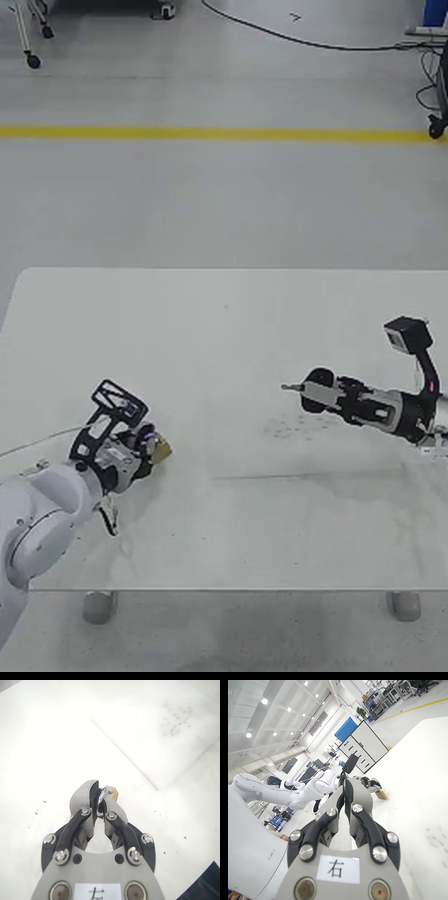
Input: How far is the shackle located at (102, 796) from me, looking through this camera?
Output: Around 11 cm
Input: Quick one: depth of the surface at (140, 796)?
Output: Around 18 cm
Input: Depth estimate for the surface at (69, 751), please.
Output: Around 18 cm
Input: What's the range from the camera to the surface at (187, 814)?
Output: Around 18 cm
